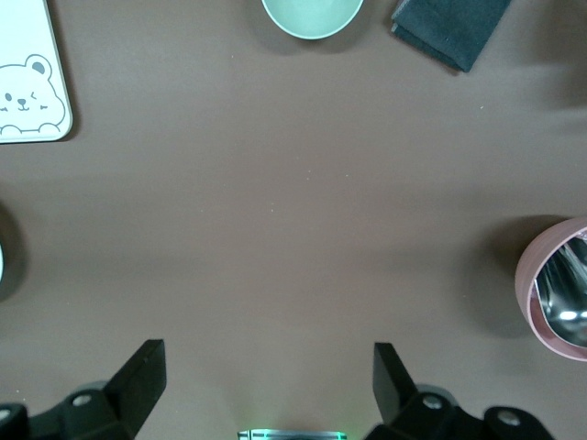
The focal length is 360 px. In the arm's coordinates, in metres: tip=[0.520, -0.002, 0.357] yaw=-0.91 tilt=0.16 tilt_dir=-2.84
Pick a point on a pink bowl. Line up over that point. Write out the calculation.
Pink bowl: at (547, 243)
Where the gripper would land: (298, 198)
Offset right in the picture: about 0.309 m
Offset up in the picture: about -0.043 m
Picture right, in the arm's axes = (cos(yaw), sin(yaw)) = (cos(-0.91), sin(-0.91)) = (0.614, -0.790)
Picture up, in the arm's axes = (-sin(yaw), cos(yaw)) = (0.790, 0.614)
Move = offset right * picture right + offset up * picture up = 0.309 * (0.614, -0.790) + (-0.043) * (0.790, 0.614) = (0.156, -0.271) m
New position = tip + move = (0.520, -0.002) + (0.156, -0.271) = (0.676, -0.273) m
Length of the move = sqrt(0.156^2 + (-0.271)^2) = 0.313 m
Lined up before moving (within 0.02 m)? 0.313 >= 0.02, so no
